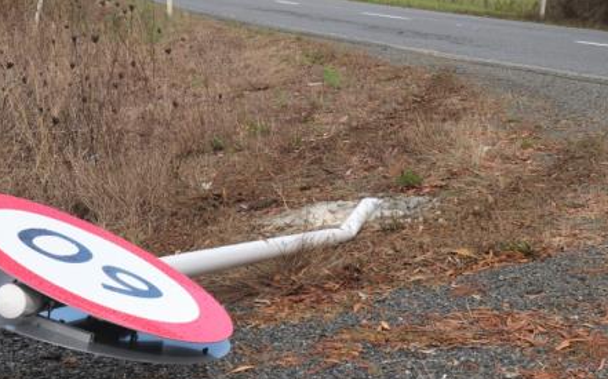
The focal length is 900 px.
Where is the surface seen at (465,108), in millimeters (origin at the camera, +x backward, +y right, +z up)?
(-8193, 1453, 734)

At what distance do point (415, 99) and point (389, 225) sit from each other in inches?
139

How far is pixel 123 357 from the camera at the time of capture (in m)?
2.90

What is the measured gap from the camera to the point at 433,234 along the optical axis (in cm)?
518

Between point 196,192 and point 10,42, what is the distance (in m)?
3.00

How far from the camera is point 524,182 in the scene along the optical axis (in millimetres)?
5945

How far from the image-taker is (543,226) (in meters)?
5.03

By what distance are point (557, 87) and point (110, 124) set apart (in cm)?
473

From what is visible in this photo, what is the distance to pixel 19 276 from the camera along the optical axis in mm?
2781

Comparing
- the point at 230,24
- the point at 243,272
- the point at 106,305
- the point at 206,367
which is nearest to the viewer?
the point at 106,305

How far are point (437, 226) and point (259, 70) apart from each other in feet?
21.1

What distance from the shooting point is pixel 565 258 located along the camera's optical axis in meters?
4.46

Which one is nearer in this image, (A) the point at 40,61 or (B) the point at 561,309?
(B) the point at 561,309

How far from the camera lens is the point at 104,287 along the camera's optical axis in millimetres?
3010

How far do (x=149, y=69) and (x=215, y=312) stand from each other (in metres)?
6.16

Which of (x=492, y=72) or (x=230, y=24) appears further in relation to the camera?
(x=230, y=24)

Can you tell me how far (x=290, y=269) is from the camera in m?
4.68

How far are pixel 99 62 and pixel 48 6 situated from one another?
3.58m

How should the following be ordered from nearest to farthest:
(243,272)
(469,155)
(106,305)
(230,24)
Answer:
(106,305) < (243,272) < (469,155) < (230,24)

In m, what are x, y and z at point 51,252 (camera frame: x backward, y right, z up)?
(-3.14, -0.88, -0.22)

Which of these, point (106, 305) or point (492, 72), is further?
point (492, 72)

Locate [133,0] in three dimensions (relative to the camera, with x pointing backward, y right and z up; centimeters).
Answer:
(-1550, -296, 327)

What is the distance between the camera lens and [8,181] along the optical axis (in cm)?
571
